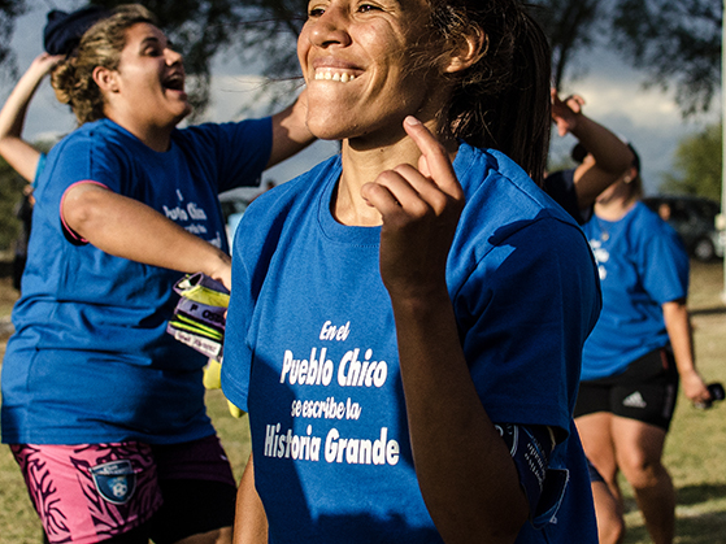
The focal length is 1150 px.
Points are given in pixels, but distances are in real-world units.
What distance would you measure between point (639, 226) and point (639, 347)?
2.02 feet

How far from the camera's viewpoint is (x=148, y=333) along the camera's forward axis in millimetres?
3341

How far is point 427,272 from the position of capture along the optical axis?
4.84 feet

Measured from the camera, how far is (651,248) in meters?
5.71

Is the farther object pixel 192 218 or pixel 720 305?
pixel 720 305

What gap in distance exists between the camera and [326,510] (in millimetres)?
1826

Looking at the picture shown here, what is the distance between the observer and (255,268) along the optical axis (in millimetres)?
2128

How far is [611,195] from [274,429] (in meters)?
4.22

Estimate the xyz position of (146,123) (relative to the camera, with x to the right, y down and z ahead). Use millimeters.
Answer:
(-680, -465, 3612)

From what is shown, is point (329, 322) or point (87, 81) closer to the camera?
point (329, 322)

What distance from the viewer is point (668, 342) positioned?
5.73 m

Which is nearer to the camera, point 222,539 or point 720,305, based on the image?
point 222,539

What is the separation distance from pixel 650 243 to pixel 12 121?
10.2 feet

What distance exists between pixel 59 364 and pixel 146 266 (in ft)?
1.20

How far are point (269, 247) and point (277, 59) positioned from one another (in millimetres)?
24399

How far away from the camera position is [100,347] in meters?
3.30

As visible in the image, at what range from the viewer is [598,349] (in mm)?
5663

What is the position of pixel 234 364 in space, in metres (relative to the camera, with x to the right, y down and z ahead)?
(-0.24, 0.17, 2.17)

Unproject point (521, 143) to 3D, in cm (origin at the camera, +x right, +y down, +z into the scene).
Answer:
(29, -24, 212)

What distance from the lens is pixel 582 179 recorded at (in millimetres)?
4423

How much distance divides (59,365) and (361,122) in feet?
5.53

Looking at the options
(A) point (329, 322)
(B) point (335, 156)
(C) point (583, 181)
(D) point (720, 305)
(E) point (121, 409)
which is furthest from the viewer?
(D) point (720, 305)

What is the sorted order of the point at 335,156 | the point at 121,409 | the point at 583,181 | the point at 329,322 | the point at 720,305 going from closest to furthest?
the point at 329,322
the point at 335,156
the point at 121,409
the point at 583,181
the point at 720,305
